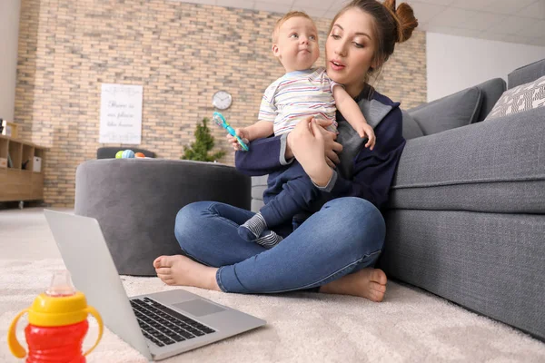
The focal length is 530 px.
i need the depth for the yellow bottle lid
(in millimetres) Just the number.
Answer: 650
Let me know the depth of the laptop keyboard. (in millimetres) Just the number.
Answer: 930
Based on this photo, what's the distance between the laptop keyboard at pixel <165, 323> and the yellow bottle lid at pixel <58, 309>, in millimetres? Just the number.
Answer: 303
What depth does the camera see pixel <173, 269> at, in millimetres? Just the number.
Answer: 1235
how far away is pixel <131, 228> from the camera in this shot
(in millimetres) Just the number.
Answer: 1384
